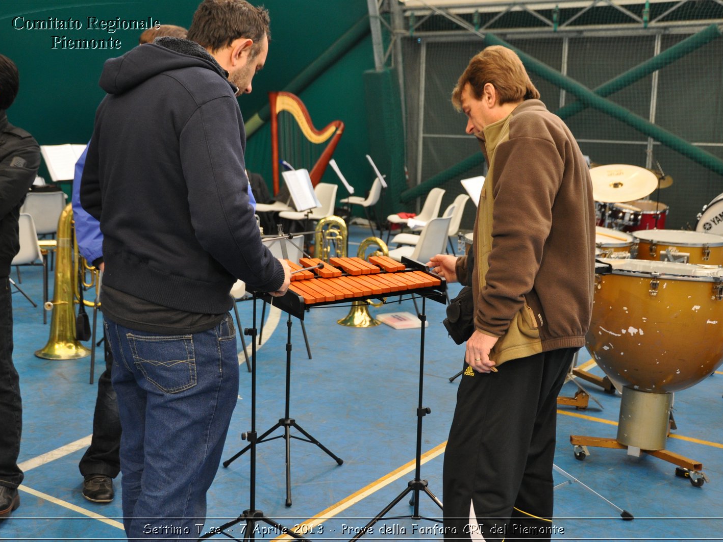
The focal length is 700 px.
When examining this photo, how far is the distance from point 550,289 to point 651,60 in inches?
377

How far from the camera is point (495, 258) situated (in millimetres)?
2086

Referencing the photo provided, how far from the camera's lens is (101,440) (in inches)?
125

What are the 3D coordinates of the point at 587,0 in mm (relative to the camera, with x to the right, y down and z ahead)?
(3495, -4190, 10902)

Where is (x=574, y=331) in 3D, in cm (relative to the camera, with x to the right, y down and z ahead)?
(65, 18, 216)

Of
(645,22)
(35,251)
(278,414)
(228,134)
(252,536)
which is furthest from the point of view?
(645,22)

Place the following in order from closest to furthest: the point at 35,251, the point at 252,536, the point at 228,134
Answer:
the point at 228,134, the point at 252,536, the point at 35,251

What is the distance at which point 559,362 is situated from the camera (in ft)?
7.34

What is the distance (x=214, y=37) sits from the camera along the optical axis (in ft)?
6.41

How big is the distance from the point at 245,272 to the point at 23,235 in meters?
4.71

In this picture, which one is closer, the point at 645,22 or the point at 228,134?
the point at 228,134

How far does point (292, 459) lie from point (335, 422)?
1.77ft

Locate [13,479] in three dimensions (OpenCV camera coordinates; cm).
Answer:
(-147, 88, 294)

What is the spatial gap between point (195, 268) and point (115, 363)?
18.6 inches

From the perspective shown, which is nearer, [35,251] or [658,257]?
[658,257]

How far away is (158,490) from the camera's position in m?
1.92

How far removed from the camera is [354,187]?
513 inches

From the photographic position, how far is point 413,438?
394 cm

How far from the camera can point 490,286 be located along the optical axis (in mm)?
2115

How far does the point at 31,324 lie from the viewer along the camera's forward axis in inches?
232

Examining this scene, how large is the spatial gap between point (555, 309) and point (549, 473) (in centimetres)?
65

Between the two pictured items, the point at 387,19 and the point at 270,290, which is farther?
the point at 387,19

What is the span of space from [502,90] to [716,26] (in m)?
9.28
